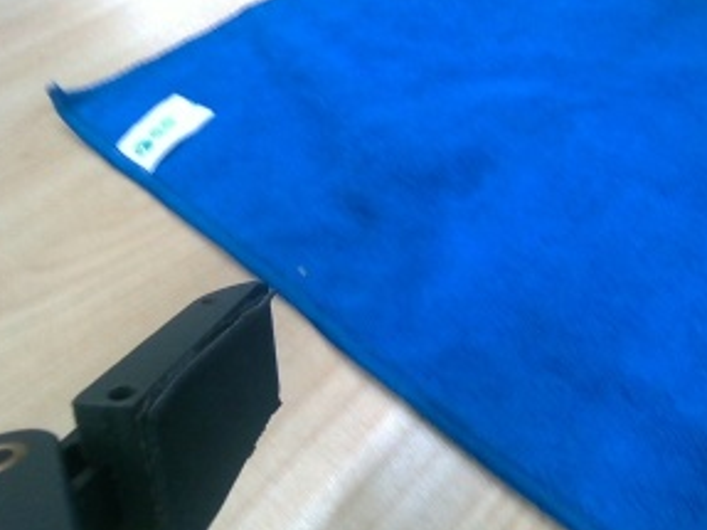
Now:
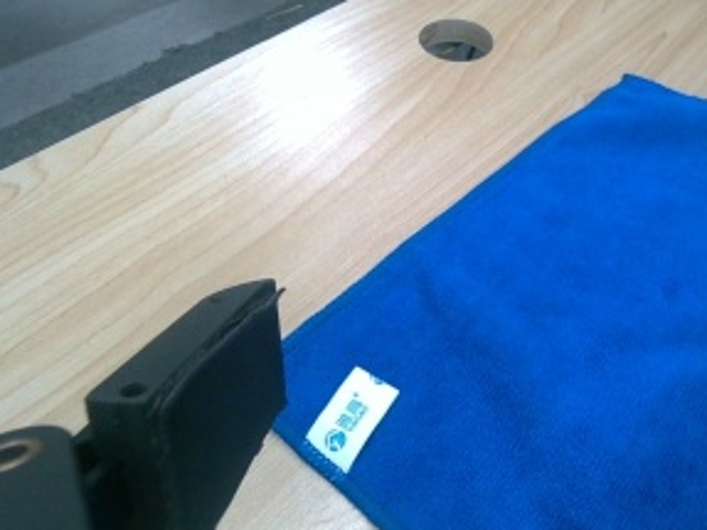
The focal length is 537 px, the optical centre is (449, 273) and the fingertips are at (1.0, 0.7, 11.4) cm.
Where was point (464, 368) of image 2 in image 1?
[287, 97]
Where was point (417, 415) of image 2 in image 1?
[228, 128]
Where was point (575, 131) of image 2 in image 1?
out of view
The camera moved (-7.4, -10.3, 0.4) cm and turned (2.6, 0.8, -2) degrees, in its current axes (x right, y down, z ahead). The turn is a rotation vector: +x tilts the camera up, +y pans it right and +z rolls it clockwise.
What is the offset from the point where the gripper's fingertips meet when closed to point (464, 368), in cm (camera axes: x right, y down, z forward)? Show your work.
In image 1: (287, 97)
Lens distortion: small
Corrected for the turn = (287, 97) rotated by (-2.6, -0.8, 2) degrees = (287, 117)
Parallax in y = 117 − 368 = -251 px
Pixels from centre = 117 − 273 = -156 px
Depth = (focal length × move down − pixels from centre × move ahead) / parallax = (537 × (-10.3) − (-156) × 0.4) / (-251) = (-5531.1 − (-62.4)) / (-251) = -5468.7 / (-251) = 21.8 cm
Right of the camera = (x − centre x) × depth / focal length = (464 − 449) × 21.8 / 537 = 0.6 cm
Down from the camera = (y − centre y) × depth / focal length = (368 − 273) × 21.8 / 537 = 3.9 cm
From the fingertips = (right, down, depth) − fingertips = (0.6, 3.9, 21.8) − (1.0, 0.7, 11.4) = (-0.4, 3.2, 10.4) cm
Would closing now pinch that exact spot? no
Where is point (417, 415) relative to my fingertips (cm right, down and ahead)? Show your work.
In image 1: (228, 128)
Lens distortion: small
Corrected for the turn = (228, 128) rotated by (-2.6, -0.8, 2) degrees = (227, 145)
Parallax in y = 145 − 415 = -270 px
Pixels from centre = 145 − 273 = -128 px
Depth = (focal length × move down − pixels from centre × move ahead) / parallax = (537 × (-10.3) − (-128) × 0.4) / (-270) = (-5531.1 − (-51.2)) / (-270) = -5479.9 / (-270) = 20.3 cm
Right of the camera = (x − centre x) × depth / focal length = (417 − 449) × 20.3 / 537 = -1.2 cm
Down from the camera = (y − centre y) × depth / focal length = (415 − 273) × 20.3 / 537 = 5.4 cm
From the fingertips = (right, down, depth) − fingertips = (-1.2, 5.4, 20.3) − (1.0, 0.7, 11.4) = (-2.2, 4.7, 8.9) cm
Would closing now pinch that exact spot? no
